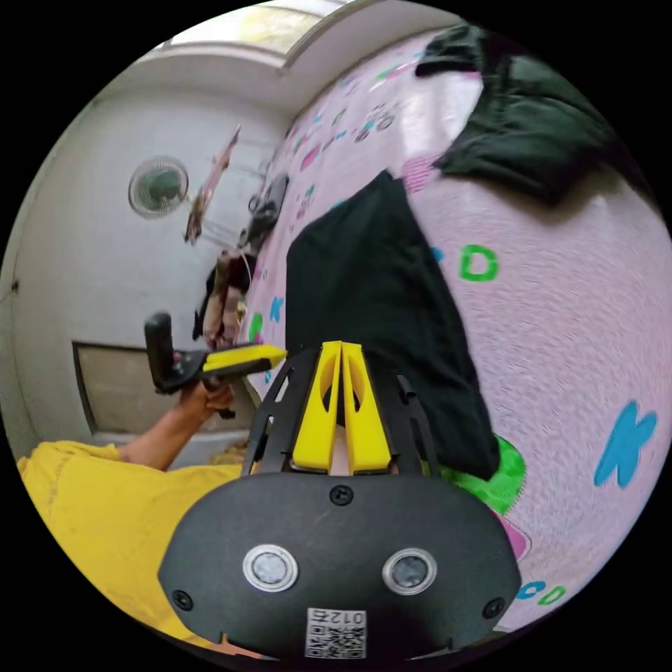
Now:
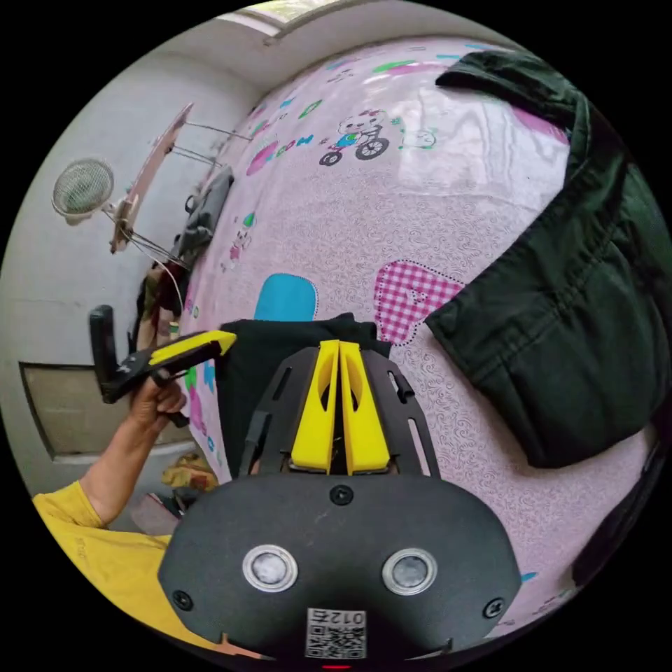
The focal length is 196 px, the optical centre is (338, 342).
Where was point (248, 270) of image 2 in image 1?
[313, 216]
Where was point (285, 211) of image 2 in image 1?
[336, 174]
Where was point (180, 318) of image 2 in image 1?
[247, 294]
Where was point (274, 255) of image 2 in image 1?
[332, 197]
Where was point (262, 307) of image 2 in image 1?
hidden
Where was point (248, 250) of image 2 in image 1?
[312, 207]
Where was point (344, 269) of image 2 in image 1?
hidden
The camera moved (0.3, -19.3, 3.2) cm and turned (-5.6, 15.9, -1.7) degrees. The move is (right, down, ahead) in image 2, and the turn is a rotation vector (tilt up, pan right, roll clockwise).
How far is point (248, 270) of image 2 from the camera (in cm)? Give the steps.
In image 1: (313, 216)
Lens distortion: too large to triangulate
Depth by eye ≈ 28.7 cm
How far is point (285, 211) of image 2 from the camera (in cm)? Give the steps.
In image 1: (336, 174)
Lens distortion: too large to triangulate
Depth by eye ≈ 24.7 cm
